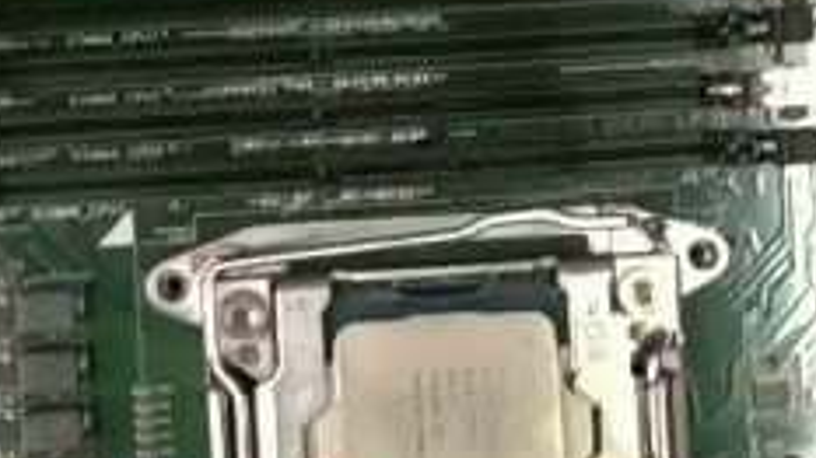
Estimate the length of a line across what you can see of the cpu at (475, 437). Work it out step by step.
Actual size ≈ 4.4 cm
Edge pixels: (316, 437), (565, 437)
Apparent size = 565 - 316 = 249 px
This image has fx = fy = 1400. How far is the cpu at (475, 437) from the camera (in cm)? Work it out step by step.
Distance from the camera = focal length · actual size / apparent size = 1400 · 4.4 / 249 = 24.7 cm
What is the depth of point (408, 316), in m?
0.252
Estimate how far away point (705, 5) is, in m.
0.258
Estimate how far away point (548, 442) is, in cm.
24.9
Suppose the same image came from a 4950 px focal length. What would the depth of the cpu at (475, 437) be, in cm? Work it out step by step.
Distance from the camera = focal length · actual size / apparent size = 4950 · 4.4 / 249 = 87.5 cm
